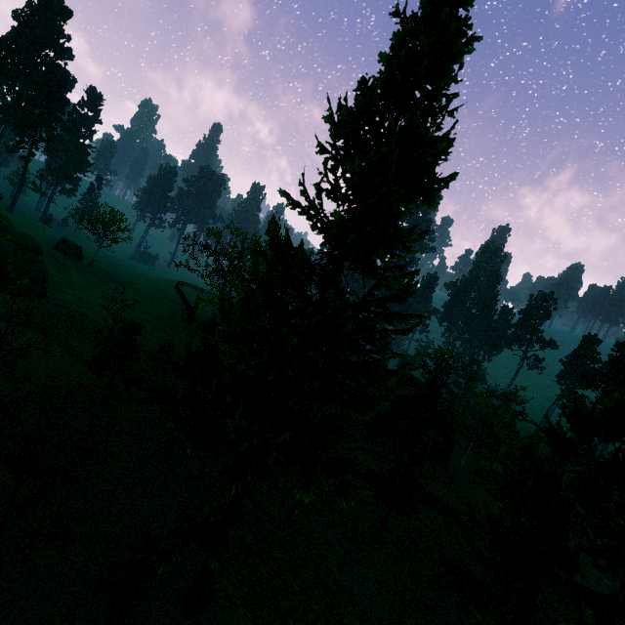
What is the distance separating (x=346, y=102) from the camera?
10.7m

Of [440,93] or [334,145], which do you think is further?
[334,145]

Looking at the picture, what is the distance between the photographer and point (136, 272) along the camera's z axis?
7094cm

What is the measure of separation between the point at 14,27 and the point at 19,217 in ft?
112

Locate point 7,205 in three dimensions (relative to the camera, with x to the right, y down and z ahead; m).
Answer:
(-65.61, -22.99, 67.19)

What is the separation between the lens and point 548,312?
78.7 meters

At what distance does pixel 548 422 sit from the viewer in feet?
45.2

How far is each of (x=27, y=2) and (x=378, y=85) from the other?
89.9 meters

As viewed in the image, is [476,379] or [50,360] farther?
[476,379]

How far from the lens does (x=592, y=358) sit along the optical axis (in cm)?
6975

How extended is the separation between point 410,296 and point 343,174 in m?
5.63

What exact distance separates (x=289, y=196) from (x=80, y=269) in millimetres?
48216

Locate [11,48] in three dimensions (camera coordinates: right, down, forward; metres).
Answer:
(-56.91, -49.90, 59.03)

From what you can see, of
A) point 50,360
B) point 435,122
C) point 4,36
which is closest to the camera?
point 435,122

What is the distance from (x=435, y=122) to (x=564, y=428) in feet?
309

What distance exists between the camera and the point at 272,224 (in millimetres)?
10492

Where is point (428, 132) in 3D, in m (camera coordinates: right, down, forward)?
(3.52, -5.47, 9.49)

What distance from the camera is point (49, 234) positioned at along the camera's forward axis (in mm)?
63219

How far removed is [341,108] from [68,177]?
85152 millimetres

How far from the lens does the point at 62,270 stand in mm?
41094

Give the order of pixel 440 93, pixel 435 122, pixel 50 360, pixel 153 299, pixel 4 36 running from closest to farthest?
pixel 440 93 < pixel 435 122 < pixel 50 360 < pixel 153 299 < pixel 4 36

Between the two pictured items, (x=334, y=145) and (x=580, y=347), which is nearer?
(x=334, y=145)

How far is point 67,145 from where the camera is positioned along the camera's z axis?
70.9 meters
